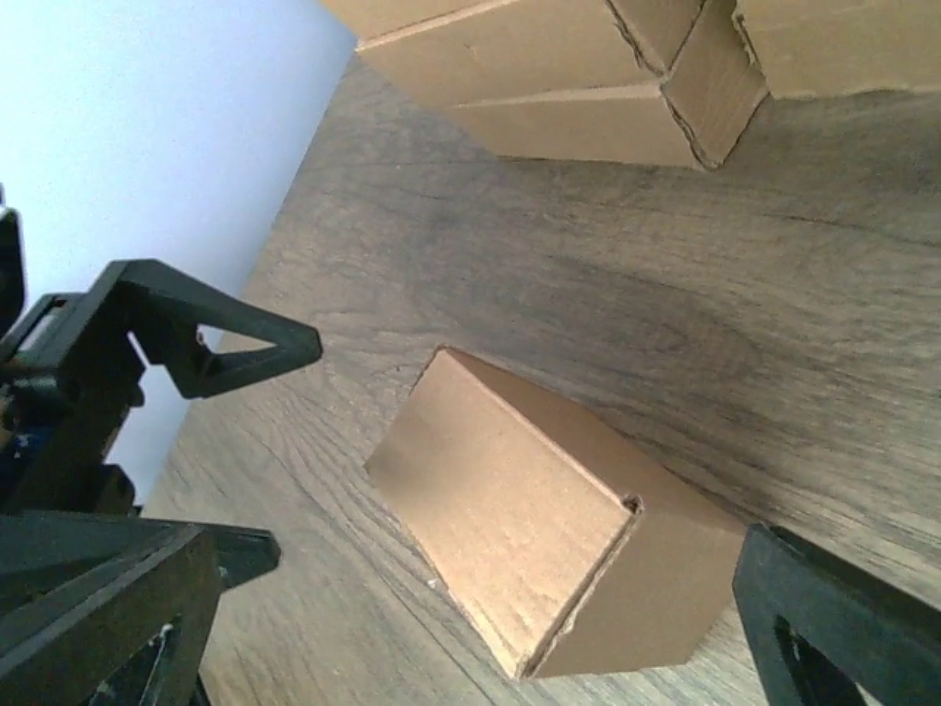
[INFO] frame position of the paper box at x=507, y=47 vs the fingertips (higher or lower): Higher.
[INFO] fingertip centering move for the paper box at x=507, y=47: Right: 1.5 cm; up: 8.9 cm.
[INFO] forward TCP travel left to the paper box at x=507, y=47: 24.3 cm.
